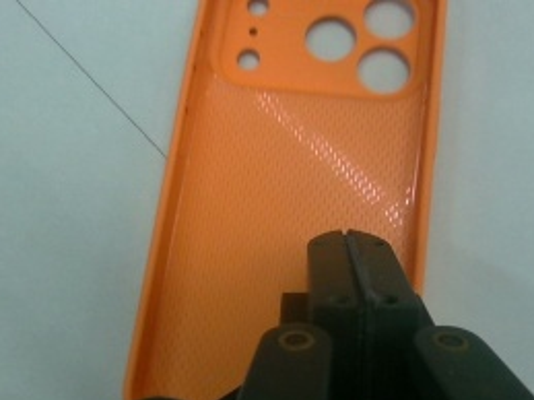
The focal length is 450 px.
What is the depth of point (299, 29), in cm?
14.4
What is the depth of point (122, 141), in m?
0.14
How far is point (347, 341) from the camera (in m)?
0.08
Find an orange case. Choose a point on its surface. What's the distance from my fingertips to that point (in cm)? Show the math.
Where the fingertips would meet: at (339, 281), depth ≈ 11.2 cm
Orange case: at (299, 157), depth ≈ 13.5 cm
Forward = object depth - fingertip depth = 13.5 - 11.2 = 2.3 cm
Right of the fingertips ≈ -1.0 cm
Down from the fingertips ≈ -3.6 cm
Distance = √(forward² + right² + down²) = √(2.3² + (-1.0)² + (-3.6)²) = 4.4 cm
